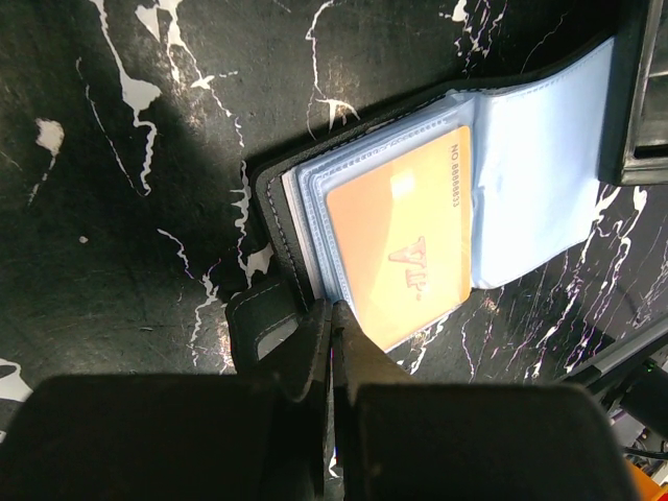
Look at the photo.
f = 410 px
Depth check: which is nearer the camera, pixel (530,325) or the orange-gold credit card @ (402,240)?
the orange-gold credit card @ (402,240)
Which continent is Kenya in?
Kenya is in Africa.
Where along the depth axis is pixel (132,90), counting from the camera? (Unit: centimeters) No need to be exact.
9 cm
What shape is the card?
The card is a rectangle with rounded corners.
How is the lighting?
Uneven, with glare and dark shadows.
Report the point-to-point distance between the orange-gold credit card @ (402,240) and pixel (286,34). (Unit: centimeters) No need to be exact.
7 cm
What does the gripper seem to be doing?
It seems to be reaching for or handling an open card holder on a dark surface.
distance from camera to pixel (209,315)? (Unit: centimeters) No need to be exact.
13 cm
